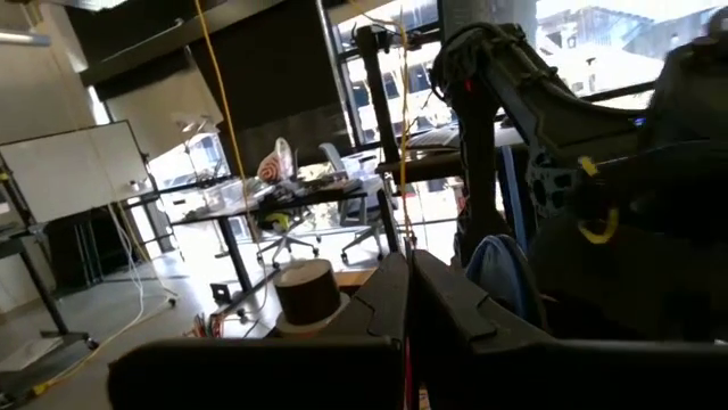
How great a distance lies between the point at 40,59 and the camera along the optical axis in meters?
3.574

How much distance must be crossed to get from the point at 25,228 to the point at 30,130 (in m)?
1.729

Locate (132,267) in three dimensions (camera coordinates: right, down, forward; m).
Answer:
(-2.630, 0.652, 4.082)

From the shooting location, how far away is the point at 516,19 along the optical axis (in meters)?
1.150

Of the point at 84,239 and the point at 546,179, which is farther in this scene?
the point at 84,239

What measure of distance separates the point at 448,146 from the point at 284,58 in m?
2.852

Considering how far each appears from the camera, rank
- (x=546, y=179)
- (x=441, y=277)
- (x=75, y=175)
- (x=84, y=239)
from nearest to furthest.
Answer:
1. (x=441, y=277)
2. (x=546, y=179)
3. (x=75, y=175)
4. (x=84, y=239)

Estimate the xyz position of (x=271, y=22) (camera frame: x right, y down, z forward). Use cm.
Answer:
(-87.6, -169.8, 333.0)

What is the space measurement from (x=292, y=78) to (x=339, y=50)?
0.506m

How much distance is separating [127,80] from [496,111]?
4291mm

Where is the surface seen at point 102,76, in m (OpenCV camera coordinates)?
(-2.698, -1.344, 3.710)

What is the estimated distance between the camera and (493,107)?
0.460 meters

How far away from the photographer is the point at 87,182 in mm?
3460

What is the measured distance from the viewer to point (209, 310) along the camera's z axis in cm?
290.9

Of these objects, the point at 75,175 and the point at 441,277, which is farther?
the point at 75,175

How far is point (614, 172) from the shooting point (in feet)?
0.636

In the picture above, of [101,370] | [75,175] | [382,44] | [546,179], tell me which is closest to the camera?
[546,179]

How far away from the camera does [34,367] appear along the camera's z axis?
2.333m

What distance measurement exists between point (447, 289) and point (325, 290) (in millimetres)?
559

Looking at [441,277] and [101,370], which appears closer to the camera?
[441,277]

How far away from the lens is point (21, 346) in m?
2.610

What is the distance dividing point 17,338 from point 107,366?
115.0 centimetres

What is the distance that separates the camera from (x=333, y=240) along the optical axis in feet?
11.715
